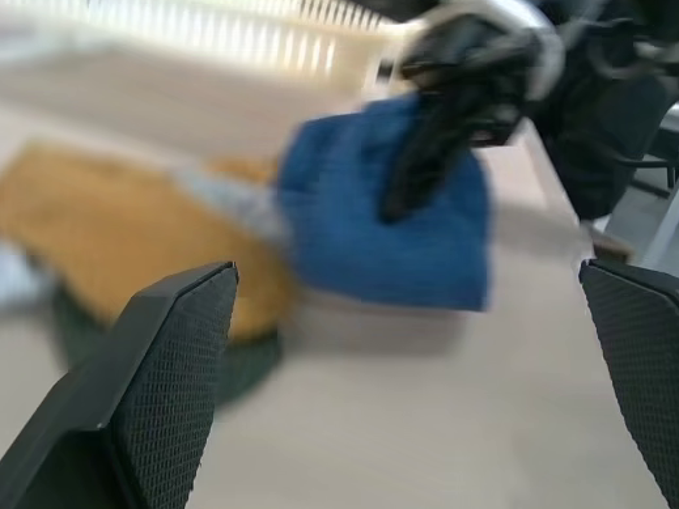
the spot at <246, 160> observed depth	329 mm
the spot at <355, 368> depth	196 mm
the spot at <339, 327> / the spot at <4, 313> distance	126 mm
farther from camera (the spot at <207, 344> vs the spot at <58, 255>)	The spot at <58, 255>
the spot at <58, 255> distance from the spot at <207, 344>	137 mm
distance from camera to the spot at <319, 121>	226 mm
